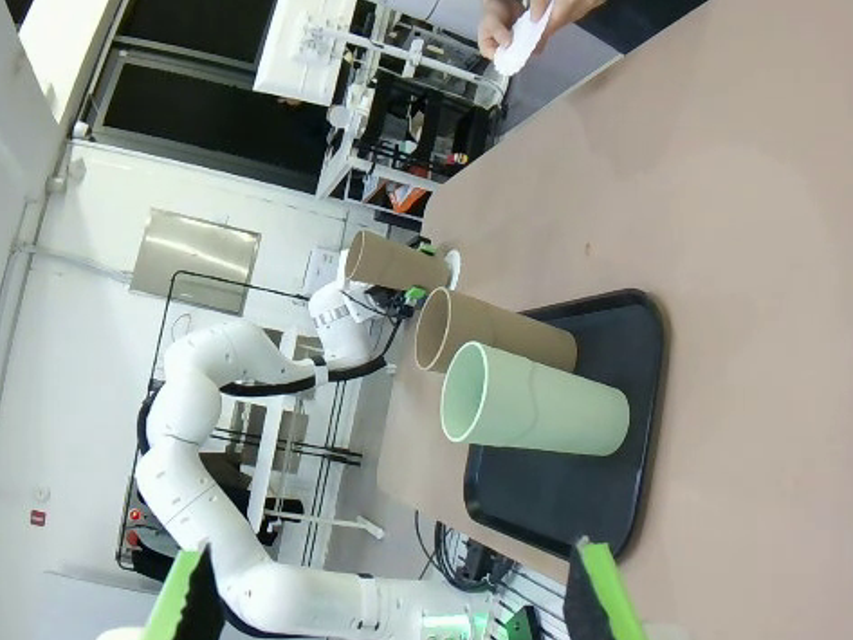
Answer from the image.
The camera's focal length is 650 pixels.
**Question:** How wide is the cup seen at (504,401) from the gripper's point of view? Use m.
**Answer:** 0.073

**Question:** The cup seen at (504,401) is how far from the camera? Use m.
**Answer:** 0.511

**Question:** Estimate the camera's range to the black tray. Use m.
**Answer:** 0.666

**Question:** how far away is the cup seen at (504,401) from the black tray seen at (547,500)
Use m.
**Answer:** 0.211

